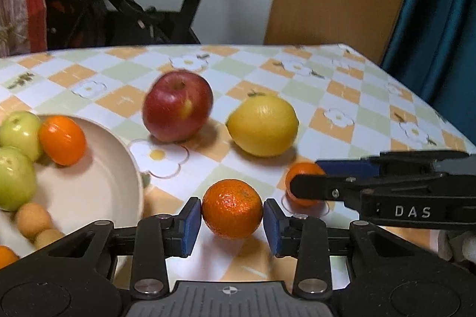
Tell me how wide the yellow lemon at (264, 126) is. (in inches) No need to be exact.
2 in

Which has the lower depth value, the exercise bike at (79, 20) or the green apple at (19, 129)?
The green apple

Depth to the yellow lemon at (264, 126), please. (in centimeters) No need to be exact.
23 cm

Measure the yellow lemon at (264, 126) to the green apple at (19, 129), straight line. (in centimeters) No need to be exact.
21 cm

